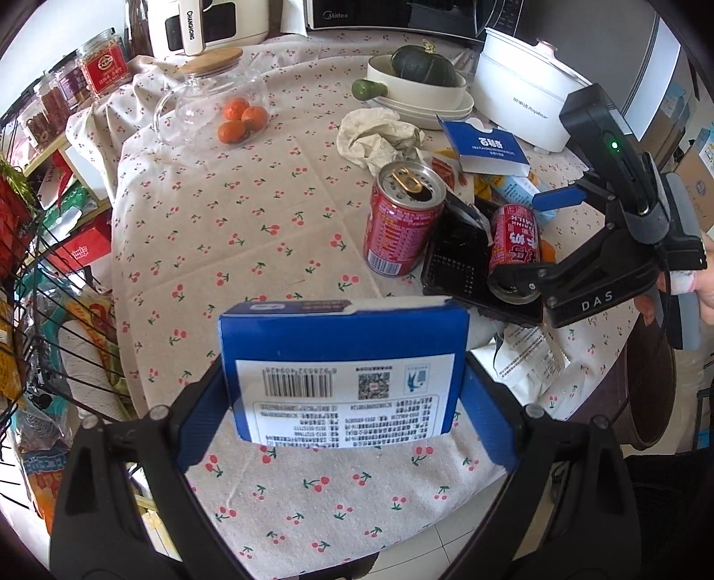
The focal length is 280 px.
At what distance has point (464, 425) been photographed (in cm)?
17.4

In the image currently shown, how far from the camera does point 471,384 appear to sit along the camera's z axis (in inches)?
3.48

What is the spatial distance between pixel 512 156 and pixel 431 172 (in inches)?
4.60

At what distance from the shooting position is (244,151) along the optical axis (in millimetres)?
311

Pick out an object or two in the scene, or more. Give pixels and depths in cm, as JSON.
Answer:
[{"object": "cherry-print tablecloth", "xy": [250, 214], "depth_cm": 25.9}, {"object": "white barcode label", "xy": [343, 375], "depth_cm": 9.1}]

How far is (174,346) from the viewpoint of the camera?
0.636 ft

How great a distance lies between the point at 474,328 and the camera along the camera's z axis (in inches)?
8.38

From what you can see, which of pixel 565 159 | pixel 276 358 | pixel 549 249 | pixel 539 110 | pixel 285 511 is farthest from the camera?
pixel 565 159

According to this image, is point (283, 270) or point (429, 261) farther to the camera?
point (283, 270)

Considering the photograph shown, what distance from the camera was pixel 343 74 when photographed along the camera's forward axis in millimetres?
401

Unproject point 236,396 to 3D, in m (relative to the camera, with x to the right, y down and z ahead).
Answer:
(-0.041, 0.044, 0.092)

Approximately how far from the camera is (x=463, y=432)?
171 mm

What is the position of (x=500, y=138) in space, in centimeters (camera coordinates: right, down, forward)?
(15.6, -14.3, 21.7)

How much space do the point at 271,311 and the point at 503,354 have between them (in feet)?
0.60

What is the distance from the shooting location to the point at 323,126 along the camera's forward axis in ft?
1.11

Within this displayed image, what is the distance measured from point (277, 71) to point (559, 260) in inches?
19.54

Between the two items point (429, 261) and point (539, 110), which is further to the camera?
point (539, 110)

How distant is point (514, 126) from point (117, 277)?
0.62m
